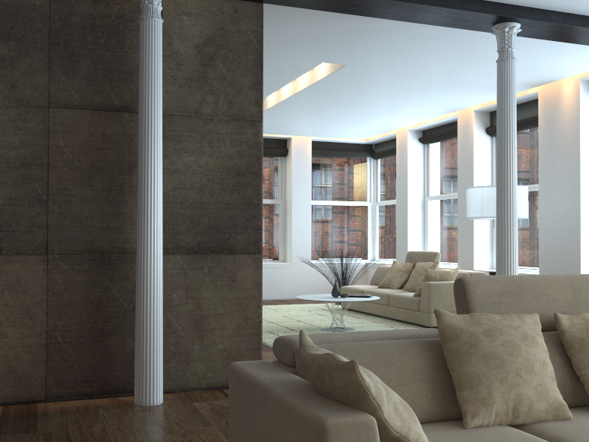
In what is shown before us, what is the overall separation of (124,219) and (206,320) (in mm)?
949

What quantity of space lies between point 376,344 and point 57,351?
2680mm

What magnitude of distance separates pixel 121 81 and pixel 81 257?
127 cm

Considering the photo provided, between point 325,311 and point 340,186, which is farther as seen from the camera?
point 340,186

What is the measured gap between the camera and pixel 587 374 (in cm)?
287

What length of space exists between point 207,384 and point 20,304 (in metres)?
1.42

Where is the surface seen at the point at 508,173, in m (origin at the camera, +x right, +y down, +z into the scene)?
(1.75, -0.39, 5.57)

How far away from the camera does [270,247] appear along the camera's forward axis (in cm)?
1264

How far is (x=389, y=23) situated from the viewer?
593 cm

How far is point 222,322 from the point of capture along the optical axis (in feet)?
16.3

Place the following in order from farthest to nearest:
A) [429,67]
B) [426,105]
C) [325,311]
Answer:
1. [325,311]
2. [426,105]
3. [429,67]

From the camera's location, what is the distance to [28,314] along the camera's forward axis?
14.7ft

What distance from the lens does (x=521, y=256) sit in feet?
30.8

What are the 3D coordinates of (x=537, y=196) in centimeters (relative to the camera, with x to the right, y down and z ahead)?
(326, -33, 912)

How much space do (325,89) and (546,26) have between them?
3288mm

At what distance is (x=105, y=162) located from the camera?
4687 mm

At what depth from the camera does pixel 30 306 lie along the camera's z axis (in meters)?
4.48

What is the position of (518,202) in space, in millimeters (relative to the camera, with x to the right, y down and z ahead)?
(2538, -210, 7674)

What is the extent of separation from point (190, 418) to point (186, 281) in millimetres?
1075

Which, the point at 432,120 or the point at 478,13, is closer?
the point at 478,13

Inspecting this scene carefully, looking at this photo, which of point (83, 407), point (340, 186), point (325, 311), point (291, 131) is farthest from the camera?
point (340, 186)

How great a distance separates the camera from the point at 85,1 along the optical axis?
4665 mm

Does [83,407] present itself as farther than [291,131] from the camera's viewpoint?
No
